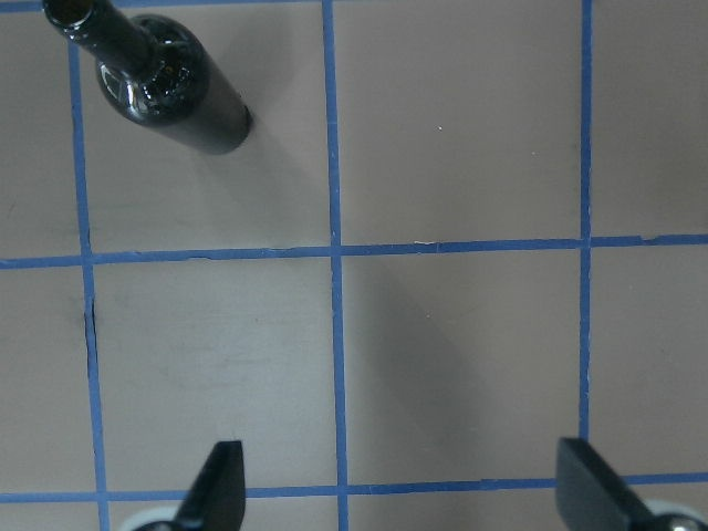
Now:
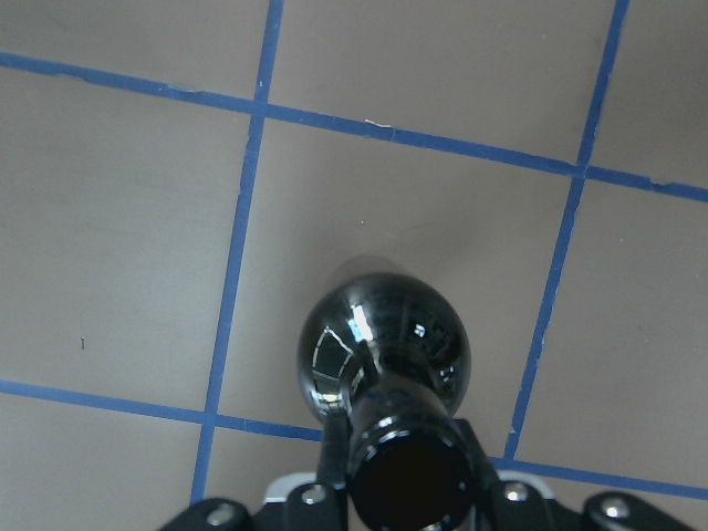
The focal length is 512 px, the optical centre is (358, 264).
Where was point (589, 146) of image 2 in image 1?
[587, 223]
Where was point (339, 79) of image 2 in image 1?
[389, 217]
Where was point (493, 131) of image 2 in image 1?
[512, 228]
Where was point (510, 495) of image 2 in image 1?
on the gripper
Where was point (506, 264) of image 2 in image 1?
[544, 325]
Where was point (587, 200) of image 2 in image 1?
[596, 263]
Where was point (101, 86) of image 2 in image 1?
[220, 260]
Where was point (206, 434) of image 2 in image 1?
[342, 502]
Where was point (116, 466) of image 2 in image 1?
out of view
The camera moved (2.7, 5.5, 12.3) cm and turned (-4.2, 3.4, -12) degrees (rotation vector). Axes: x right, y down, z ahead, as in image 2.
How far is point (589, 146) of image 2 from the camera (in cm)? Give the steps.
In image 1: (587, 223)
Lens distortion: small
Corrected for the turn = (587, 223) rotated by (4.2, -3.4, 12) degrees = (560, 231)
Disparity in y = 231 - 146 = 85 px
Pixels from centre = 231 - 264 = -33 px
Depth = (focal length * move down - pixels from centre * move ahead) / disparity = (512 * 5.5 - (-33) * 12.3) / 85 = (2816 - (-405.9)) / 85 = 3221.9 / 85 = 37.9 cm
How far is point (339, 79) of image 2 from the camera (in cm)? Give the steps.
In image 1: (389, 217)
Lens distortion: small
Corrected for the turn = (389, 217) rotated by (4.2, -3.4, 12) degrees = (372, 184)
Disparity in y = 184 - 79 = 105 px
Pixels from centre = 184 - 264 = -80 px
Depth = (focal length * move down - pixels from centre * move ahead) / disparity = (512 * 5.5 - (-80) * 12.3) / 105 = (2816 - (-984)) / 105 = 3800 / 105 = 36.2 cm
